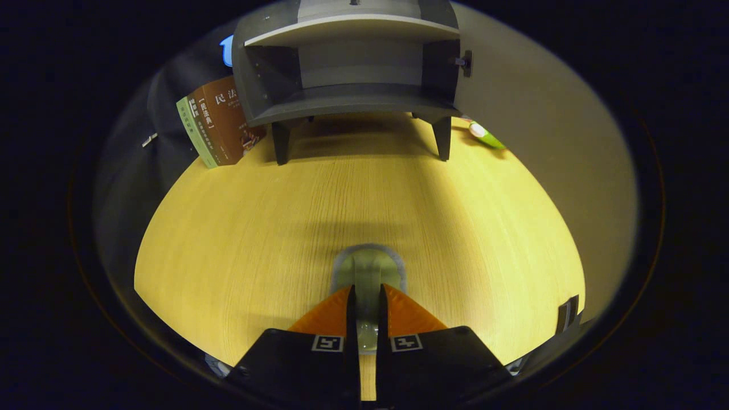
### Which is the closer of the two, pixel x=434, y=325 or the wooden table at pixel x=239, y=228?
pixel x=434, y=325

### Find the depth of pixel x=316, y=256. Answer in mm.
approx. 173 millimetres

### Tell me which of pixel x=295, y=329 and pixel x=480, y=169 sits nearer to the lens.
pixel x=295, y=329

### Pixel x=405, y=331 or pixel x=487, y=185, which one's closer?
pixel x=405, y=331

